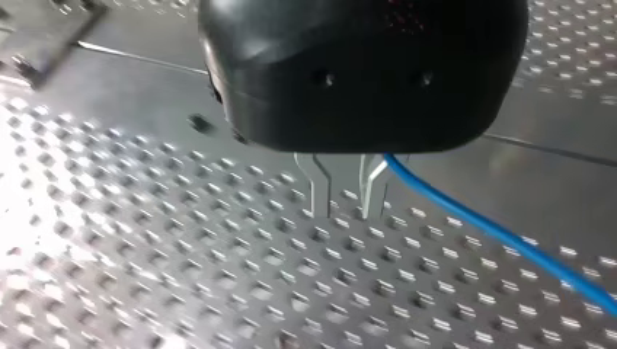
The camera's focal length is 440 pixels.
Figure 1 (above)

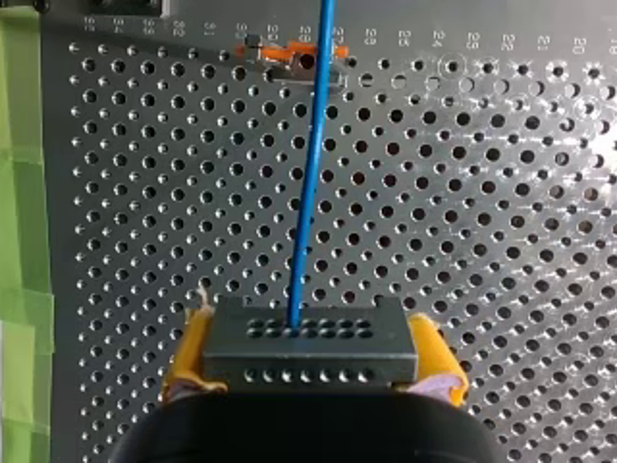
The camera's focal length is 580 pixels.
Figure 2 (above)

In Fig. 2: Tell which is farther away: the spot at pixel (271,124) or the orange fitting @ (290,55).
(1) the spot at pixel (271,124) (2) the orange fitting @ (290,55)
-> (1)
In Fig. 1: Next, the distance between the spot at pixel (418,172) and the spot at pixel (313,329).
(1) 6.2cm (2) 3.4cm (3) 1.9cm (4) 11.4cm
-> (4)
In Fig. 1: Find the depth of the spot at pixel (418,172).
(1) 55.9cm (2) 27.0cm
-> (2)
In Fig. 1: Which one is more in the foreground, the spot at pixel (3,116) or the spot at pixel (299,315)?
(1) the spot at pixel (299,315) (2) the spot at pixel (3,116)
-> (1)
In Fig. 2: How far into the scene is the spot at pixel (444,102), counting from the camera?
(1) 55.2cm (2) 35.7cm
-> (2)
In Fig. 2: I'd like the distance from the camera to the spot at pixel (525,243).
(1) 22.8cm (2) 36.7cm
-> (2)
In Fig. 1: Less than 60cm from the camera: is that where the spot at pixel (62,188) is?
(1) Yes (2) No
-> (1)
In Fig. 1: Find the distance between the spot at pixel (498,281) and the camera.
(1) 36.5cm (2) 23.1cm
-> (2)
